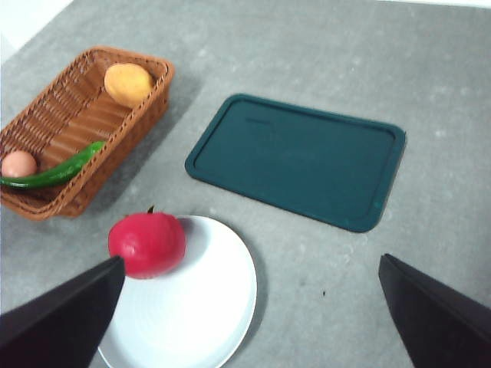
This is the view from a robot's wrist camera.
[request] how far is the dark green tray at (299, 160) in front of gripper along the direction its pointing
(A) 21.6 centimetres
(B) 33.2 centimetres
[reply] B
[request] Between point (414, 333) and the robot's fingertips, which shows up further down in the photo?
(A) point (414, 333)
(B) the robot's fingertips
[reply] A
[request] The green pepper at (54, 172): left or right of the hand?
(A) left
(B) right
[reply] A
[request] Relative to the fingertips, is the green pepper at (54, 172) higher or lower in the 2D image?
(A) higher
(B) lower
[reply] A
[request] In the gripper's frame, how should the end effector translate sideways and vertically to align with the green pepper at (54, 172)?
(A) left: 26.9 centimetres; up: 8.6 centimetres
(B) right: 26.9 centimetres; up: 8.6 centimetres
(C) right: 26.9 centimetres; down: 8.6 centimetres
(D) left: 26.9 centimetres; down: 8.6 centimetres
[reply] D
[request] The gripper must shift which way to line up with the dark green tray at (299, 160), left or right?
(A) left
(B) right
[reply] B
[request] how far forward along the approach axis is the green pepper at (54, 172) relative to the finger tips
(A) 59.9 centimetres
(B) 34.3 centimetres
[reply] B
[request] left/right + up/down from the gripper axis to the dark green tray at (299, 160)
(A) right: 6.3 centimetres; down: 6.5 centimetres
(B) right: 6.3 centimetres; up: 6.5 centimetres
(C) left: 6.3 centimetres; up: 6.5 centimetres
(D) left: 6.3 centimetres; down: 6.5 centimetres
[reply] A
